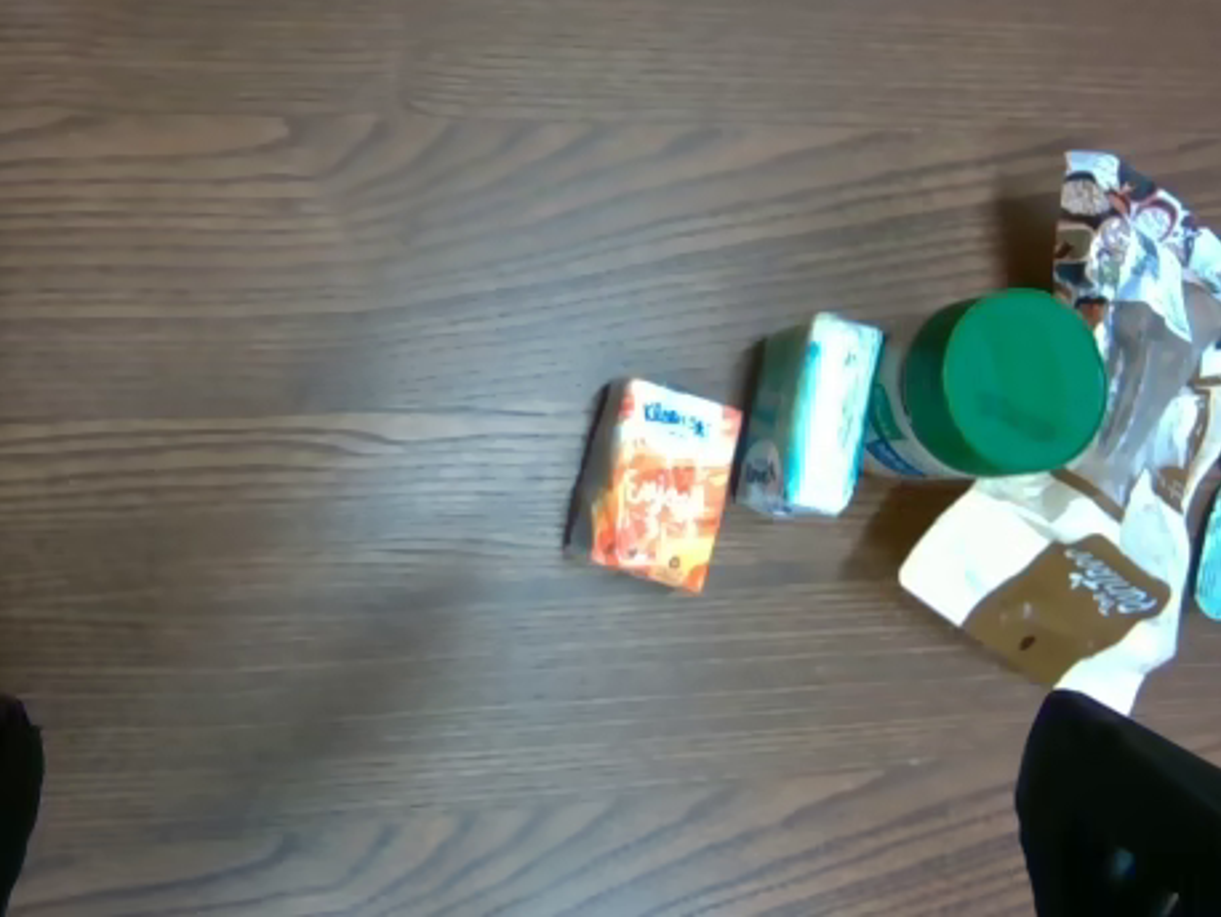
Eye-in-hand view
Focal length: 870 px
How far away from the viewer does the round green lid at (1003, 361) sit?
0.300 m
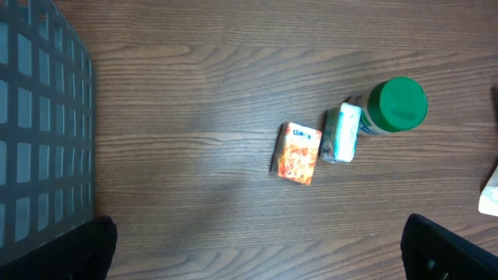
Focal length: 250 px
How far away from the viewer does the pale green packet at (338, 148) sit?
0.323 m
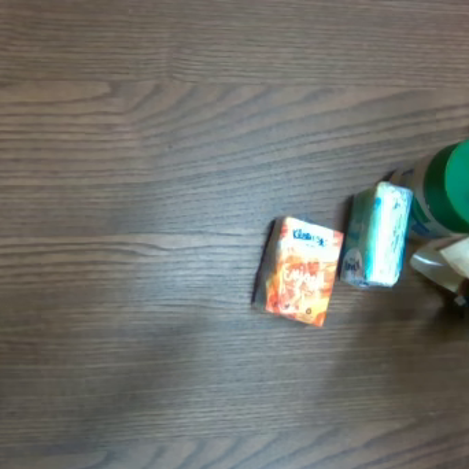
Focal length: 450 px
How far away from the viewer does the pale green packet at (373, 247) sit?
0.324 m
